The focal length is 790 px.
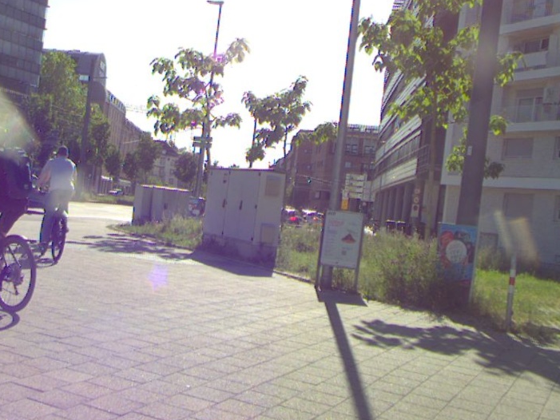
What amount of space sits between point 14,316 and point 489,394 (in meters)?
4.24

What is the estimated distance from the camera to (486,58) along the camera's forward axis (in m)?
12.5

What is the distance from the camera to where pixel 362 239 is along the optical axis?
1323 centimetres

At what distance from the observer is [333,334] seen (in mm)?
8621

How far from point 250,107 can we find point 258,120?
0.77 meters

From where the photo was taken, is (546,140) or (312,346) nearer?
(312,346)

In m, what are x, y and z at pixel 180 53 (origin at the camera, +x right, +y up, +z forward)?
(-3.05, 4.58, 23.67)

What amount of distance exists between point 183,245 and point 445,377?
1266cm

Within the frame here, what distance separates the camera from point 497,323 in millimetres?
11066

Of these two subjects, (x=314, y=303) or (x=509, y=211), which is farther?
(x=509, y=211)

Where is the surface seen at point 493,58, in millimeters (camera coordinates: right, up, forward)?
(3142, 2203, 12507)

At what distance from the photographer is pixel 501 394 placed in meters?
6.77

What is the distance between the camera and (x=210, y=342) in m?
7.30

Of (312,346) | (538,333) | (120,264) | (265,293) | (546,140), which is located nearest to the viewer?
(312,346)

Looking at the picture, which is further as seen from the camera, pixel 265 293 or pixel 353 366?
pixel 265 293

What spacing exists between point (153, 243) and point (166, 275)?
22.0ft

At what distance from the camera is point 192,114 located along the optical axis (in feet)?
78.4

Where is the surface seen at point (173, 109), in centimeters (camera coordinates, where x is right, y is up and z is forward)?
(-336, 301, 2438)

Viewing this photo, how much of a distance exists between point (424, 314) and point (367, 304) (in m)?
0.81

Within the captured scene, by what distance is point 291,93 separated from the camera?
32131 mm

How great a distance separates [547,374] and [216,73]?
56.8 feet

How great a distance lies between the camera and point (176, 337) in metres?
7.29

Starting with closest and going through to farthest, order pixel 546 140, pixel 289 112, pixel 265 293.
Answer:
pixel 265 293, pixel 289 112, pixel 546 140
